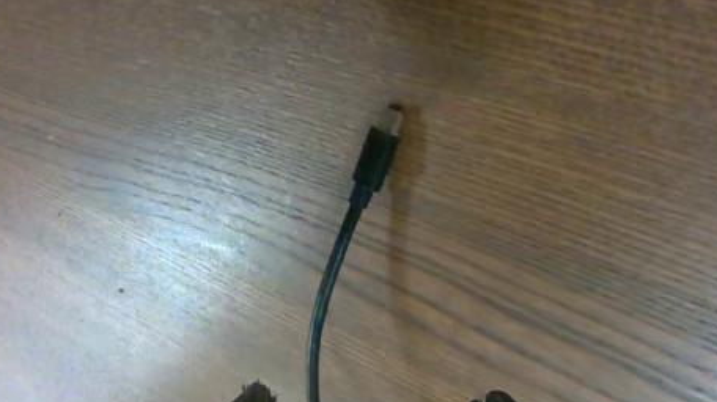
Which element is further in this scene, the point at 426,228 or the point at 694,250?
the point at 426,228

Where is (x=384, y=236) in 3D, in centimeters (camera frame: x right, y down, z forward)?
(0.9, 1.2, 17.3)

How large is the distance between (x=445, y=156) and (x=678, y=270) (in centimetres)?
7.1

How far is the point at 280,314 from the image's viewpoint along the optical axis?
0.207 meters

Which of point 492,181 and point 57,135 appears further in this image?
point 57,135

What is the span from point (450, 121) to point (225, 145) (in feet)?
0.294

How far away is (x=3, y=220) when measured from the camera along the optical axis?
0.290m

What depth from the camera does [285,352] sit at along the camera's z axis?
8.36 inches

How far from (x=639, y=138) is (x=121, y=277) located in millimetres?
231

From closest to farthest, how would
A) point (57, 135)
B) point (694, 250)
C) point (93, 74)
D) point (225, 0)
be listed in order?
1. point (694, 250)
2. point (225, 0)
3. point (93, 74)
4. point (57, 135)

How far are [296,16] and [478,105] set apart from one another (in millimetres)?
66

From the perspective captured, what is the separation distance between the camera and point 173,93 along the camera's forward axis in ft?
0.663

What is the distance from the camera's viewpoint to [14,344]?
0.328 metres

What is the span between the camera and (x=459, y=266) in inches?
6.41

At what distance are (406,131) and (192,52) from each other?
0.290 feet

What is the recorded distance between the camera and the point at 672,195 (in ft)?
0.420

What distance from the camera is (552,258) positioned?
147mm

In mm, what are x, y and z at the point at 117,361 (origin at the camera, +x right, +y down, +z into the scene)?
(-130, 88, 277)

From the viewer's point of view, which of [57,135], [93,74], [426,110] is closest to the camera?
[426,110]

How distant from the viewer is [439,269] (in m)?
0.166

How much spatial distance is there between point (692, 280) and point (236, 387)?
19.0 cm

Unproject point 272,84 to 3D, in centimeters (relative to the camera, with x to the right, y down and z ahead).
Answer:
(-2.9, -4.0, 17.9)
